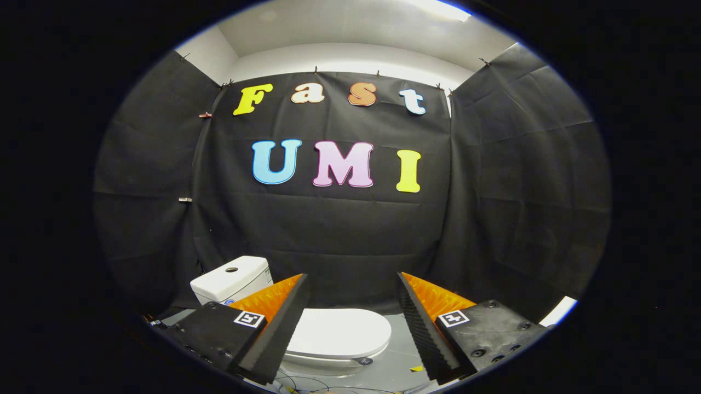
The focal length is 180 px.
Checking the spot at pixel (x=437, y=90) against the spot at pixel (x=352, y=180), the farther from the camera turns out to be the spot at pixel (x=437, y=90).
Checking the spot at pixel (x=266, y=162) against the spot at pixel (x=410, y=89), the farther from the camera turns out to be the spot at pixel (x=410, y=89).
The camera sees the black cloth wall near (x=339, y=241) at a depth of 1021 mm.
